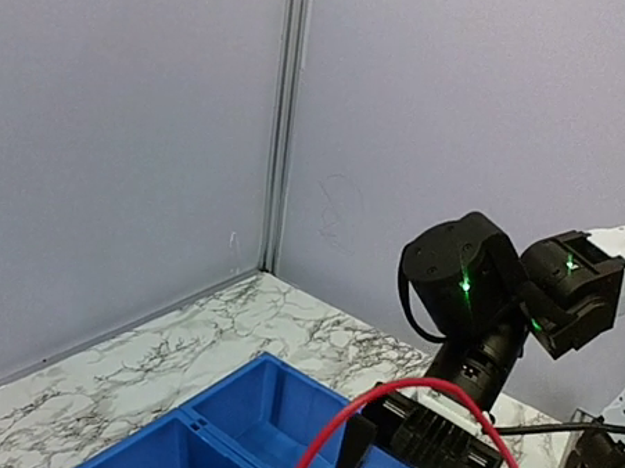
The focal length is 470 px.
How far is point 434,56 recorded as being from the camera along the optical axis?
2.428 feet

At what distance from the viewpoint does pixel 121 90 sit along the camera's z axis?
639 mm

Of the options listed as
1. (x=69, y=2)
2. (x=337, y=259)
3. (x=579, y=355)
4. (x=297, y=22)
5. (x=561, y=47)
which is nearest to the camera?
(x=69, y=2)

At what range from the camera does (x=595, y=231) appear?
1.142ft

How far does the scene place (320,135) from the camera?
92.1 cm

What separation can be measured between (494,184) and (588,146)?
17.2cm

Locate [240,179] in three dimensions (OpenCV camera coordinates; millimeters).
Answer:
(-142, -109, 918)

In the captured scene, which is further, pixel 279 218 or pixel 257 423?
pixel 279 218

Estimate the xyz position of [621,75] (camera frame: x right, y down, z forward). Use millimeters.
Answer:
(458, -240, 567)

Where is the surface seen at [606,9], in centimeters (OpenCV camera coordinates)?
(43.9, -33.9, 55.3)

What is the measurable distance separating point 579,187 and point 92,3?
2.504 feet

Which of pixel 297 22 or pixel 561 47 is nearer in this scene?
pixel 561 47

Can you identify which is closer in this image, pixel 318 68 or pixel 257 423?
pixel 257 423

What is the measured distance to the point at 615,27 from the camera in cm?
55.2

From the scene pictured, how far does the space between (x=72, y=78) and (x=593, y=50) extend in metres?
0.752

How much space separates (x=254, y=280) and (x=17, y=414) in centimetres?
55.9

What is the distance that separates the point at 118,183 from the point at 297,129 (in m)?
0.400

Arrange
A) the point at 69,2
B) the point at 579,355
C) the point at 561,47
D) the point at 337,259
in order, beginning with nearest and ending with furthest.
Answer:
the point at 69,2
the point at 561,47
the point at 579,355
the point at 337,259

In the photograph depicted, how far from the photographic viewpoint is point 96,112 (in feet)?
2.031

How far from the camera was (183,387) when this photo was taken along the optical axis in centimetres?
65.5

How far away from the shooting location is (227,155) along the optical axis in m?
0.869

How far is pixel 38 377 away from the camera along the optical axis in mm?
611

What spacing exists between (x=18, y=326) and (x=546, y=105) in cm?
88.2
